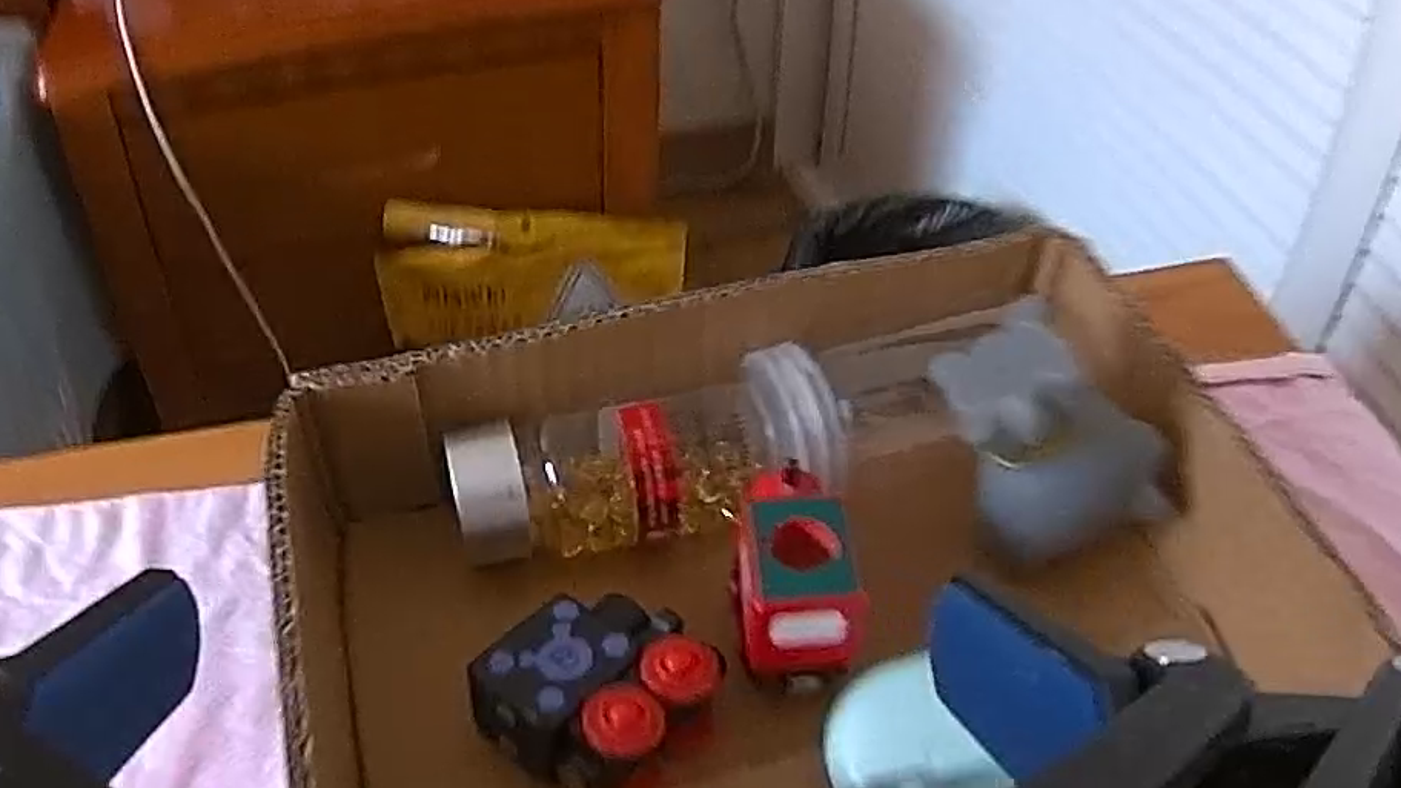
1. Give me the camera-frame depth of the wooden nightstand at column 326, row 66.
Approximately 802 mm.
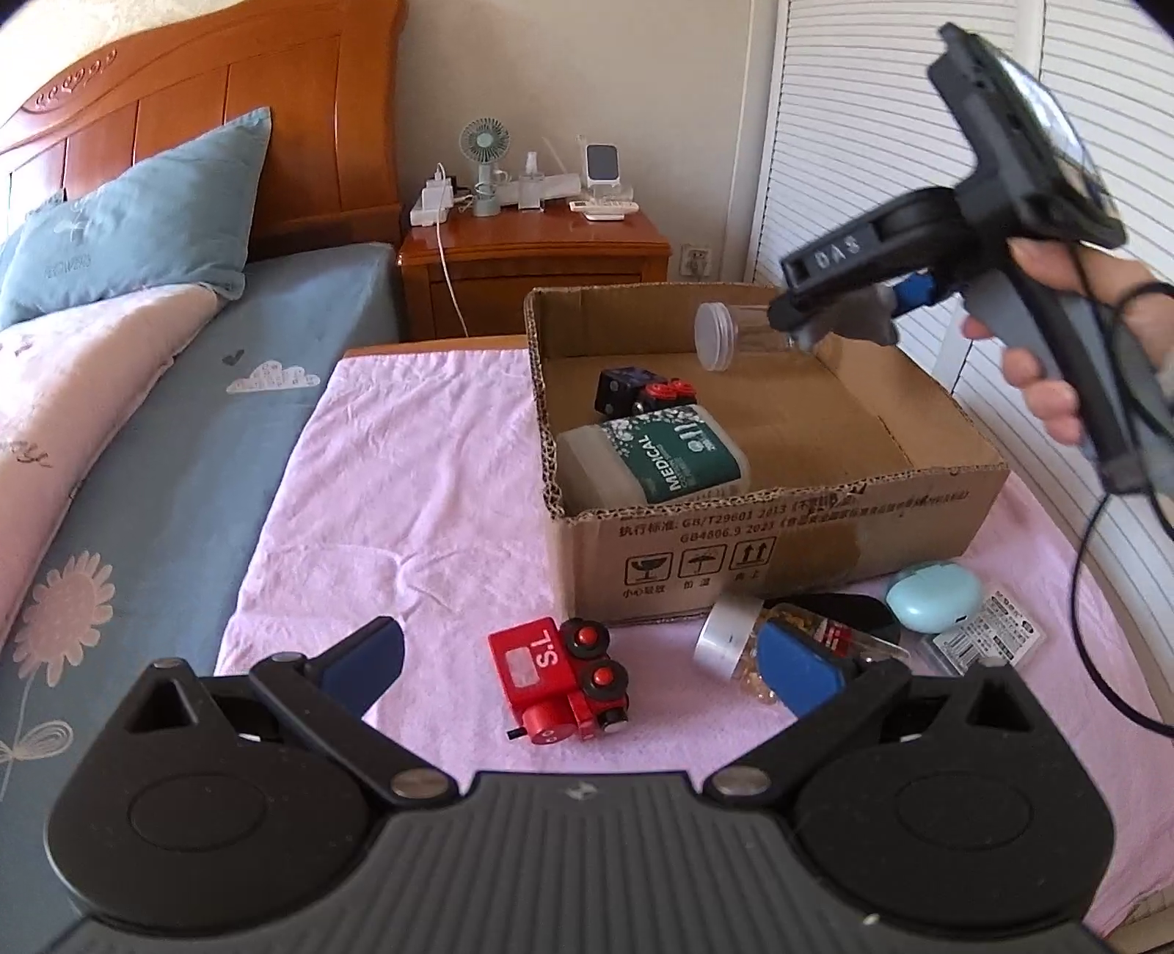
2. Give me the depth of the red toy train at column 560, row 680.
Approximately 204 mm.
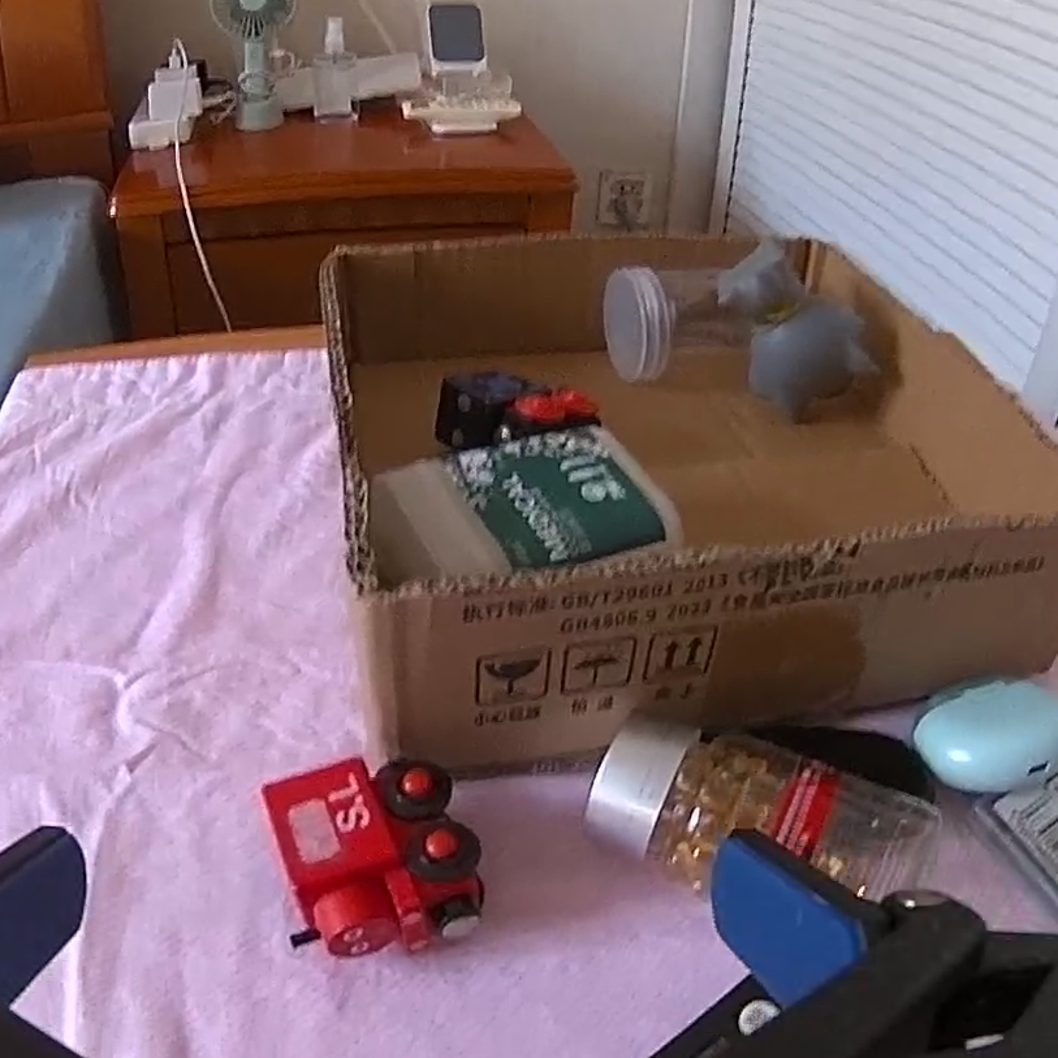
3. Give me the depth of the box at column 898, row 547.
Approximately 242 mm.
